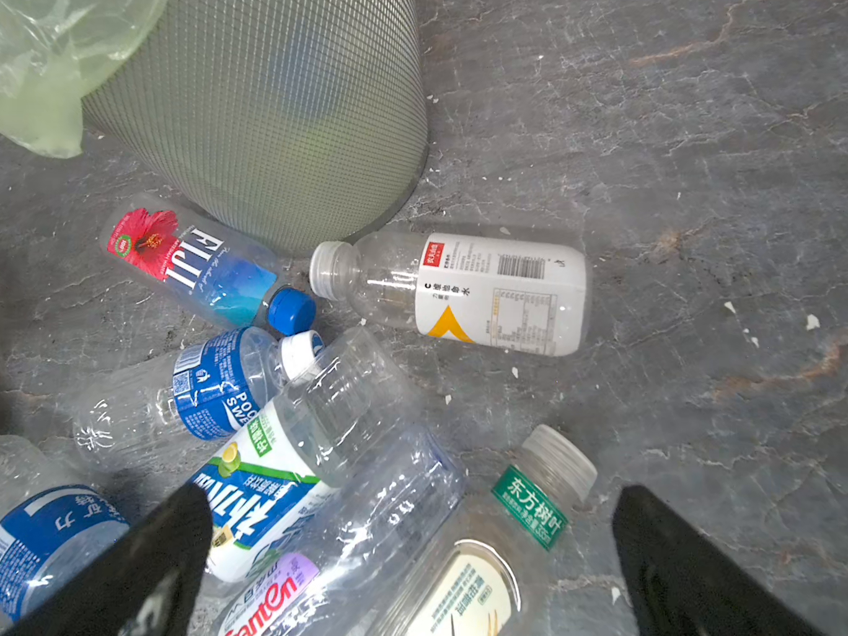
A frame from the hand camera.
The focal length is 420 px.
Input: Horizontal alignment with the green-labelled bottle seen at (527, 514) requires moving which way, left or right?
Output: right
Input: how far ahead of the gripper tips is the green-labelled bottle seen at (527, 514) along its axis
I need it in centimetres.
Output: 8.5 centimeters
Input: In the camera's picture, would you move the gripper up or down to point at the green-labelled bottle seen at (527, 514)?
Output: down
